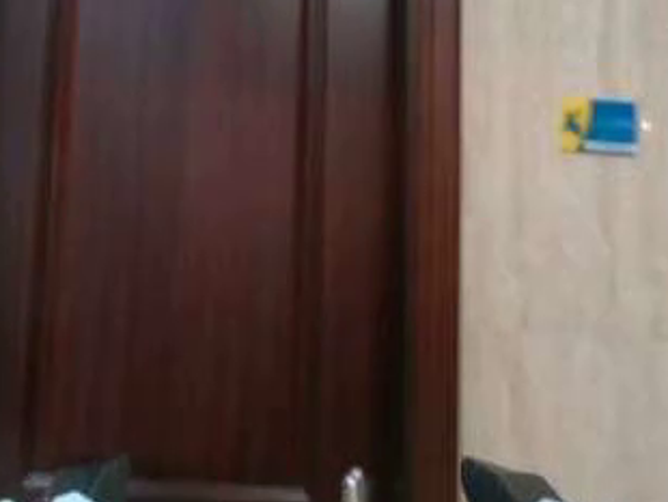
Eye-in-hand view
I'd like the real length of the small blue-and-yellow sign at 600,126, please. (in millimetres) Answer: 114 mm.
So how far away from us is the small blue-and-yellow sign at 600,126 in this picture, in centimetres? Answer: 100.4 cm.
